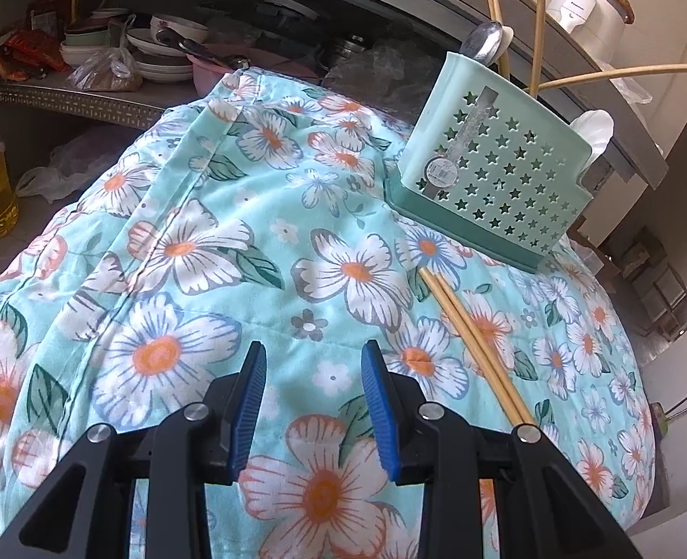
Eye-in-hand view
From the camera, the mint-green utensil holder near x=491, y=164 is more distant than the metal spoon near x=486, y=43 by 52mm.
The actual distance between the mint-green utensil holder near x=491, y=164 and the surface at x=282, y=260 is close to 179mm.
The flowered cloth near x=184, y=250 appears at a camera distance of 158mm.
